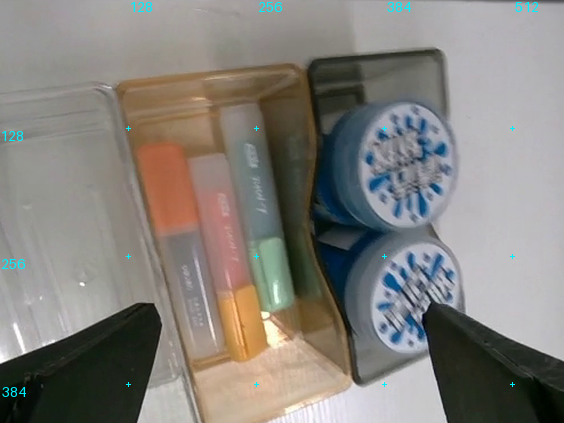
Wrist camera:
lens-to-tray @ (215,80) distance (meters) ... 0.186
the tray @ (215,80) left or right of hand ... left
